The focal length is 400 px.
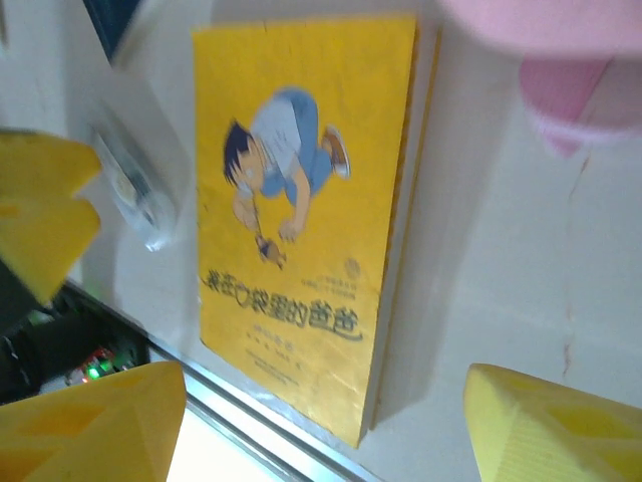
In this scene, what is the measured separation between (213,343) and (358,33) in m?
0.220

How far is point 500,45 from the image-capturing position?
5.63 inches

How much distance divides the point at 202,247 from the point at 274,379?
98 mm

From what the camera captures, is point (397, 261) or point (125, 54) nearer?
point (397, 261)

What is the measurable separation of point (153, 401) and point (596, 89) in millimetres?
159

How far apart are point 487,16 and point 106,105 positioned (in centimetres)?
29.4

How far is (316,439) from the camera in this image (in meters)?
0.258

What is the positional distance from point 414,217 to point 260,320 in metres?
0.118

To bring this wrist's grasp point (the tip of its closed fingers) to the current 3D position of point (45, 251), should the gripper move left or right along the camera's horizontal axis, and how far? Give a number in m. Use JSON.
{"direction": "left", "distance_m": 0.106}

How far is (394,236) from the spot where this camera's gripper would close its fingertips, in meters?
0.095

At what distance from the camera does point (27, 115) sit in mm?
424

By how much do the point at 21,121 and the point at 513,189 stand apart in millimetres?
510

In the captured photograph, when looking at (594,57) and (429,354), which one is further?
(429,354)

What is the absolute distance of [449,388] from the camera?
0.619 feet

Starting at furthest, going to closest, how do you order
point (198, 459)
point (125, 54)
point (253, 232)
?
point (198, 459)
point (125, 54)
point (253, 232)

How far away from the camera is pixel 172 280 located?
1.050 feet

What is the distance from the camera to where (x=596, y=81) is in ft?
0.423

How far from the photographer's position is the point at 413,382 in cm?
20.1

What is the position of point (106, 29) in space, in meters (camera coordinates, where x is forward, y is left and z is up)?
(0.277, 0.151, 0.150)

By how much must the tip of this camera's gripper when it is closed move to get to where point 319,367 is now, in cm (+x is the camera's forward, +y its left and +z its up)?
(12.3, 0.1, -3.6)

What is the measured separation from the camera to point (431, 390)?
19.5 centimetres

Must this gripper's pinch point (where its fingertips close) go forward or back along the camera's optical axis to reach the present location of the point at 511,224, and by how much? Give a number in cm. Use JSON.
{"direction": "forward", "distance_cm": 6.2}

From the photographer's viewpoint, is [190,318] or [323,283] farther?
[190,318]

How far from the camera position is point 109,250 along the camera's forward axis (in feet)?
1.234

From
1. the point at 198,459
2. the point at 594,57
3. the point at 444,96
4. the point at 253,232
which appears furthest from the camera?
the point at 198,459

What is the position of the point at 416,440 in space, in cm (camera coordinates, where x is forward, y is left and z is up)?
(20.8, -5.2, -10.6)

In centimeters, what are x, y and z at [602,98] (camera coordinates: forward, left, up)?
(12.9, -9.4, 4.7)
